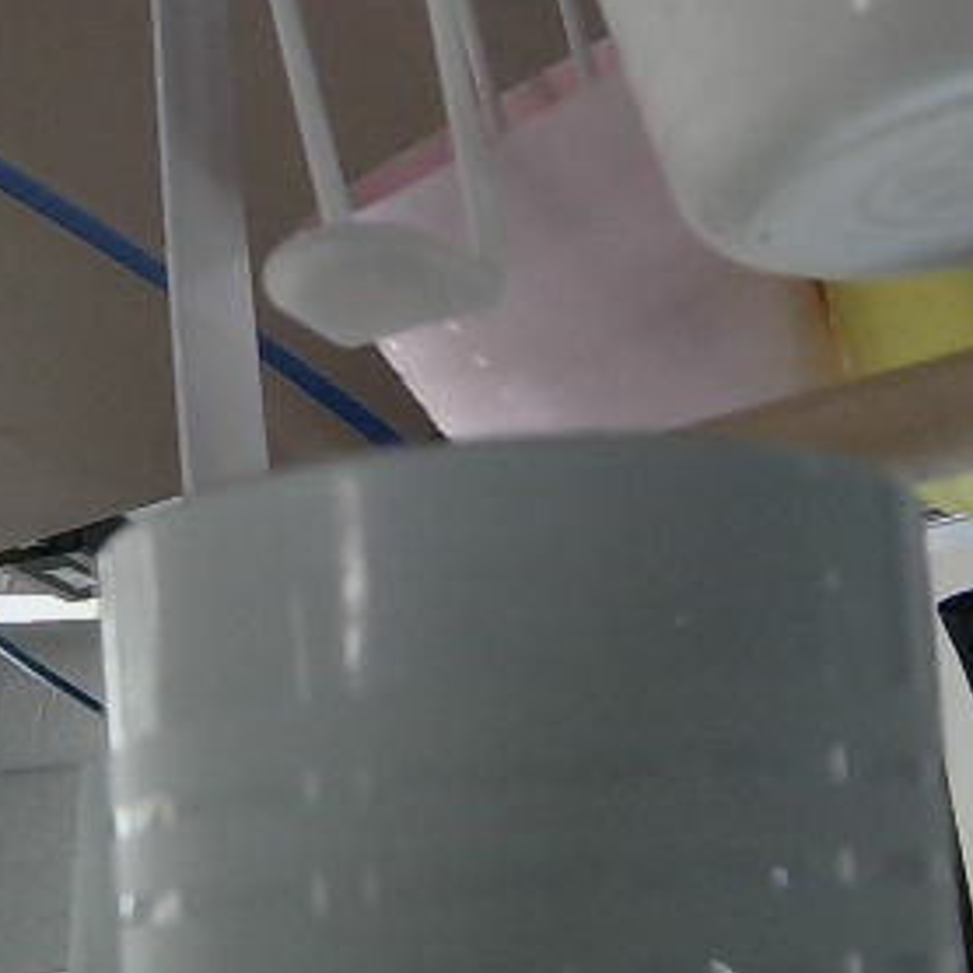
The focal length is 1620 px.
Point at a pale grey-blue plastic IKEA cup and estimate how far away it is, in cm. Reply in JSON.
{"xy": [530, 803], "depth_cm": 9.2}
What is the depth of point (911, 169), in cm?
14.7
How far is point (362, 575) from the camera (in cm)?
9.7
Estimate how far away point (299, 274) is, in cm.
16.0
